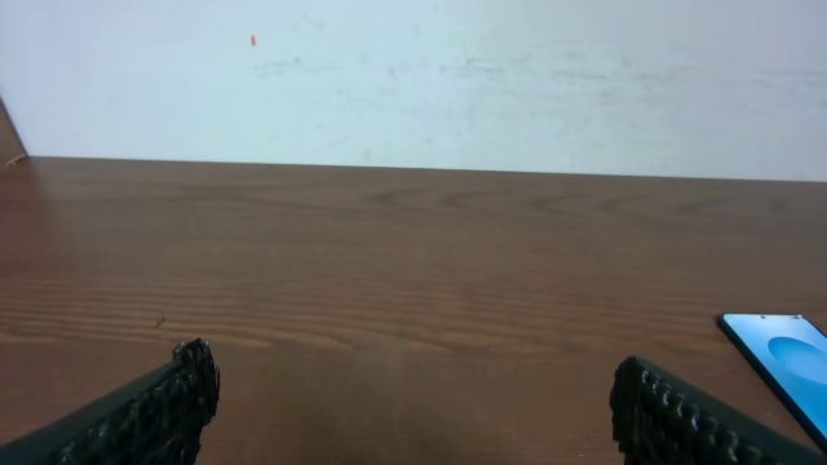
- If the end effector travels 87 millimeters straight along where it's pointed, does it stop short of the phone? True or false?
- true
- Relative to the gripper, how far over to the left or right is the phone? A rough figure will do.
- right by 289 millimeters
